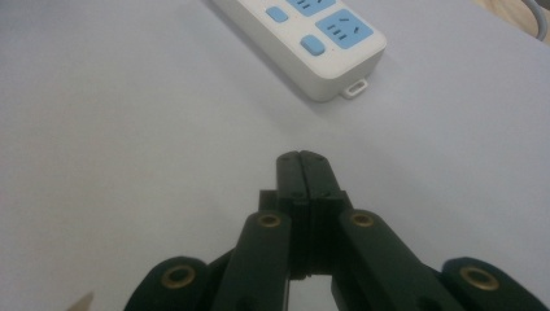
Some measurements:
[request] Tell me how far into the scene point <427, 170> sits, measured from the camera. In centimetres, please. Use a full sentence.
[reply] The camera is separated from point <427, 170> by 20.4 cm.
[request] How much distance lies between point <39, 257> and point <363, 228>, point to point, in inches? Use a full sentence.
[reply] The real-world distance between point <39, 257> and point <363, 228> is approximately 7.3 in.
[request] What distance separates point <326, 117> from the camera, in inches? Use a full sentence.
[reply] In camera coordinates, point <326, 117> has a depth of 8.6 in.
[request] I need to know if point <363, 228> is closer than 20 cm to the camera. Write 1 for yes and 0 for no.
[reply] 1
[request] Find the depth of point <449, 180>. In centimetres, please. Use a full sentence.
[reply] Point <449, 180> sits 20.2 cm from the camera.
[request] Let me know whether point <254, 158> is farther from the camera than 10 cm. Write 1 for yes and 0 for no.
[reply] 1
